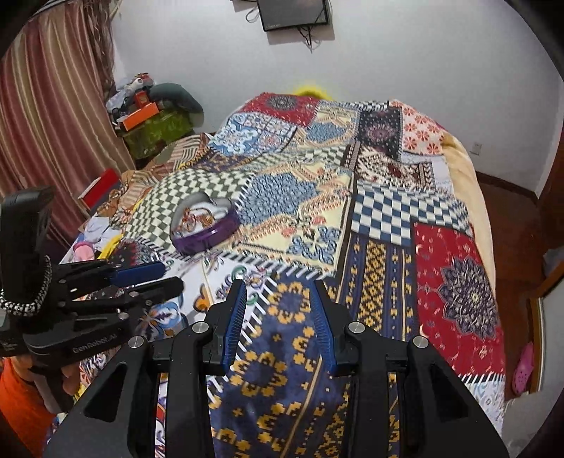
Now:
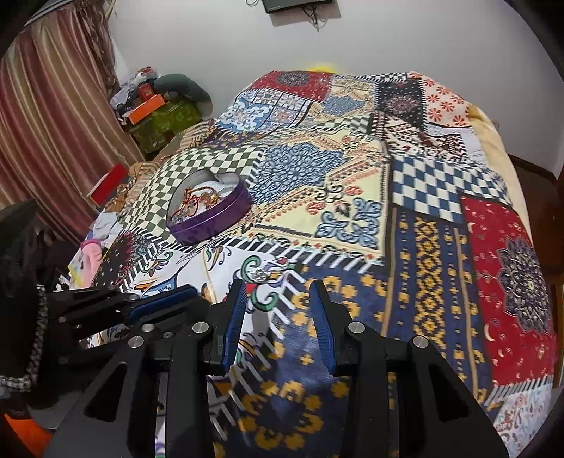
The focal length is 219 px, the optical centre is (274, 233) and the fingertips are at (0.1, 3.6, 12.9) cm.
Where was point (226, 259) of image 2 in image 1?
[220, 266]
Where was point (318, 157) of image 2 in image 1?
[295, 187]
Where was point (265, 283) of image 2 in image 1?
[249, 285]
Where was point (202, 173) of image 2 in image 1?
[198, 194]
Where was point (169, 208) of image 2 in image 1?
[171, 223]
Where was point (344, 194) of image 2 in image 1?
[311, 222]
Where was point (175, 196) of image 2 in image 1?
[175, 213]
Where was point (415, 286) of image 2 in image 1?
[359, 293]
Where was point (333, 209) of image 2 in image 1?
[302, 233]
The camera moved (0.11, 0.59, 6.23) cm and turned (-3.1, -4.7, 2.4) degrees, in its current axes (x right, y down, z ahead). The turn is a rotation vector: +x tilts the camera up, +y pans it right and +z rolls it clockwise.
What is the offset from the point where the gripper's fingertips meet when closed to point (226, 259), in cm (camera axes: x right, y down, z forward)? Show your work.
In image 1: (220, 266)
Lens distortion: small
With the camera's turn undone = (220, 266) rotated by (3.1, 4.7, -2.4) degrees = (240, 255)
Parallax in x = 240 - 226 = 14 px
Pixels from centre = 240 - 274 = -34 px
Depth = (focal length · move right - pixels from centre · move ahead) / parallax = (219 · 0.11 - (-34) · 6.23) / 14 = (24.09 - (-211.82)) / 14 = 235.91 / 14 = 16.9 cm
Right of the camera = (x - centre x) · depth / focal length = (226 - 274) · 16.9 / 219 = -3.7 cm
Down from the camera = (y - centre y) · depth / focal length = (259 - 233) · 16.9 / 219 = 2.0 cm
Offset = (right, down, depth) - fingertips = (-3.7, 2.0, 16.9) - (0.1, 3.6, 12.9) = (-3.8, -1.6, 4.0) cm
Would closing now pinch that exact spot? no
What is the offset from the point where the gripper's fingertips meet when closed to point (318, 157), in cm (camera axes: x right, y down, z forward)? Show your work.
In image 1: (295, 187)
Lens distortion: too large to triangulate
Depth ≈ 26.5 cm
Right of the camera ≈ 5.6 cm
Down from the camera ≈ -9.7 cm
Offset = (right, down, depth) - fingertips = (5.6, -9.7, 26.5) - (0.1, 3.6, 12.9) = (5.5, -13.3, 13.6) cm
Would closing now pinch that exact spot? no
